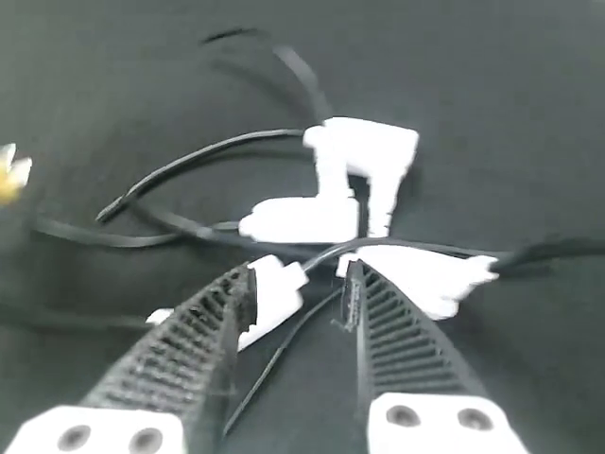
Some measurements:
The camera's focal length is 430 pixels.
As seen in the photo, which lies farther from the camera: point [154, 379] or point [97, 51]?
point [97, 51]
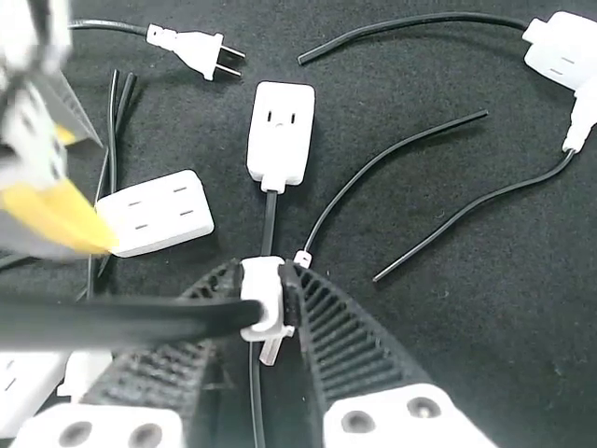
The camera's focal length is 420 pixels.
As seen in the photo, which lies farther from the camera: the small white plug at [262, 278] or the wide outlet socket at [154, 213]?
the wide outlet socket
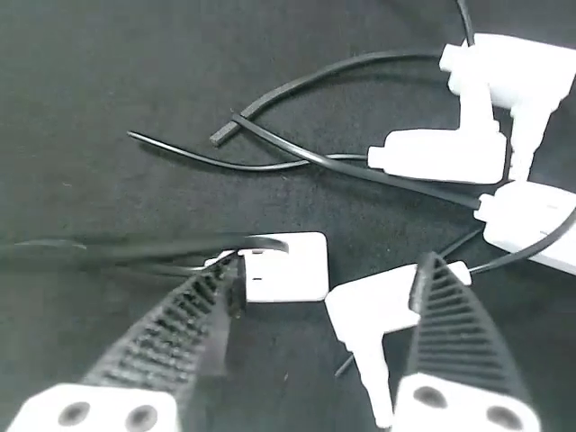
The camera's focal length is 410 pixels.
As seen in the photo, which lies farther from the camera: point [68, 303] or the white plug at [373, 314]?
point [68, 303]
